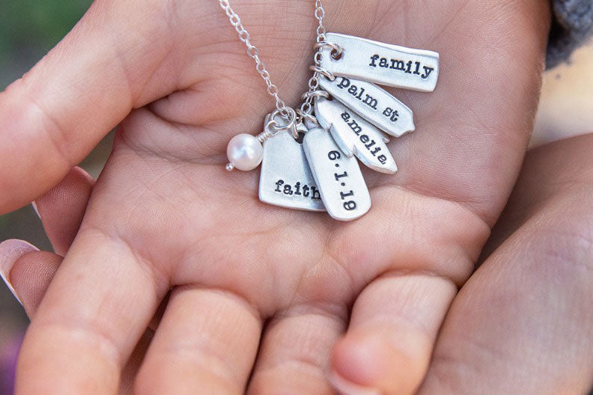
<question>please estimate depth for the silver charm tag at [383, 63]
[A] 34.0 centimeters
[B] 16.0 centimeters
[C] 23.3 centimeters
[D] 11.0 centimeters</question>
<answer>C</answer>
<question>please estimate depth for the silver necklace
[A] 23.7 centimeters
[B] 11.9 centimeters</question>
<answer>A</answer>
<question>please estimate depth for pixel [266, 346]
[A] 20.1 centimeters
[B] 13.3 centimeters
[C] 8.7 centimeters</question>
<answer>A</answer>
